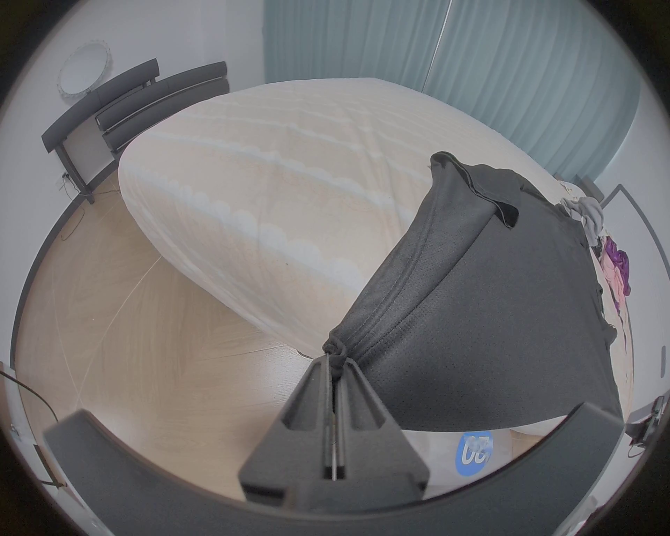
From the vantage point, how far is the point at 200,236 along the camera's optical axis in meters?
0.142

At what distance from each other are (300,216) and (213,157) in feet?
0.452

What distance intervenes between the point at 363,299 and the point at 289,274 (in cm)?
5.2

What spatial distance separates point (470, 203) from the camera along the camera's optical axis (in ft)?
0.489

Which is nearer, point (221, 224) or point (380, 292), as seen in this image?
point (380, 292)

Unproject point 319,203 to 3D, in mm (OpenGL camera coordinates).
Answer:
(-12, 50, -135)

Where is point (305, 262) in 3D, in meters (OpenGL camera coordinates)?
(-0.019, 0.004, -0.117)

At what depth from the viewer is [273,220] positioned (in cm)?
12.5

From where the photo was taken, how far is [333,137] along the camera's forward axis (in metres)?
0.193

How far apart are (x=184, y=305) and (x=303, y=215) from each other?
1.919ft

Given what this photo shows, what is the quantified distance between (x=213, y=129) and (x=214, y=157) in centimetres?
10.0

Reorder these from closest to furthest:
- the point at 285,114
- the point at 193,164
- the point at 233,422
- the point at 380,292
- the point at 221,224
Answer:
1. the point at 380,292
2. the point at 221,224
3. the point at 193,164
4. the point at 285,114
5. the point at 233,422

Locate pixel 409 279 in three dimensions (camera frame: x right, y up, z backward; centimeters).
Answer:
(4.9, -0.7, -11.4)

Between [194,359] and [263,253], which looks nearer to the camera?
[263,253]

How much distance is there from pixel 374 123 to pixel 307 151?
6.23 inches

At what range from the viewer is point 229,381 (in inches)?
15.48

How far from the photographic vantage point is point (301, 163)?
15.8 centimetres

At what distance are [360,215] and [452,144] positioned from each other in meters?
0.306

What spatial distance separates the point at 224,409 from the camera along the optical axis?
355 millimetres

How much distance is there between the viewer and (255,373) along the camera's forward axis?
0.416 m

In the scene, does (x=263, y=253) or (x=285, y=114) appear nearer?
(x=263, y=253)

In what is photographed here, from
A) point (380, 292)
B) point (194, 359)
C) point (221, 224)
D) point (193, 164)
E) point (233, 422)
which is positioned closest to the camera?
point (380, 292)

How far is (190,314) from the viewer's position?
17.94 inches
